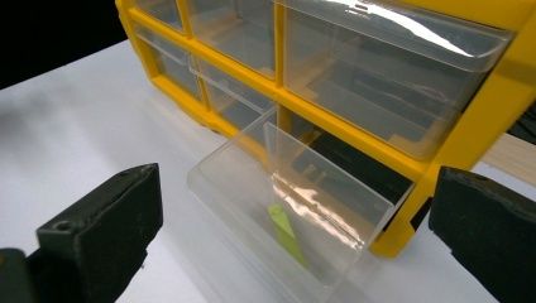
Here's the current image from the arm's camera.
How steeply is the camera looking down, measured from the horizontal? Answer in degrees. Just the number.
50

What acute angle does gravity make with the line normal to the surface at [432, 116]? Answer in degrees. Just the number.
89

